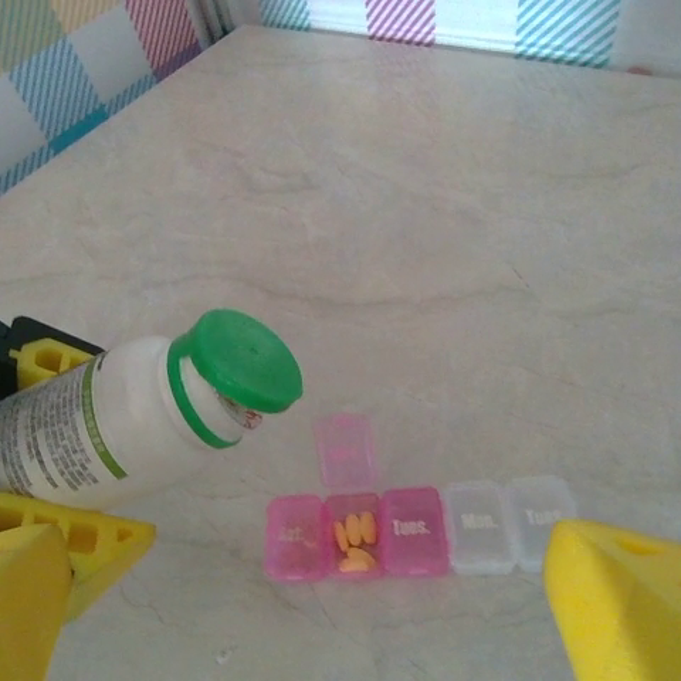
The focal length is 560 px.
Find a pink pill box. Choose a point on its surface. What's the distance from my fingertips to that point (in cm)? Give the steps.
Where the fingertips would meet: at (303, 552), depth ≈ 9.3 cm
Pink pill box: at (318, 538), depth ≈ 26.6 cm
Forward = object depth - fingertip depth = 26.6 - 9.3 = 17.3 cm
Right of the fingertips ≈ 1.0 cm
Down from the fingertips ≈ 5.9 cm
Straight-line distance = sqrt(forward^2 + right^2 + down^2) = sqrt(17.3^2 + 1.0^2 + 5.9^2) = 18.3 cm
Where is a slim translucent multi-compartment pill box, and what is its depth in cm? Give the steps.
Pixel: (488, 528)
Edges: (281, 497), (571, 497)
Apparent size = 571 - 281 = 290 px
Real size ≈ 14.1 cm
Distance = focal length * real size / apparent size = 560 * 14.1 / 290 = 27.2 cm
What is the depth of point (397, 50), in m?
0.593
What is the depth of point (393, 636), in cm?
25.1
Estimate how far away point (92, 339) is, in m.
0.421
